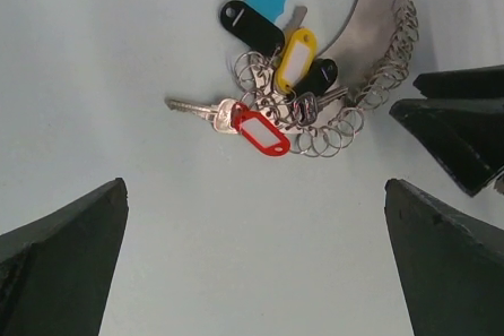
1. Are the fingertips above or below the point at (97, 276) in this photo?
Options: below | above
above
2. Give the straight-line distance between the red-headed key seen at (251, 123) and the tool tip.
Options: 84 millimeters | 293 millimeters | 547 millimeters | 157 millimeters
157 millimeters
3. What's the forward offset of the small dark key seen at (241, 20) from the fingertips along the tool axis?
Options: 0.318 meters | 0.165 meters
0.165 meters
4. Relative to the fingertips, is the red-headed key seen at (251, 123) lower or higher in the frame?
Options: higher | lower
higher
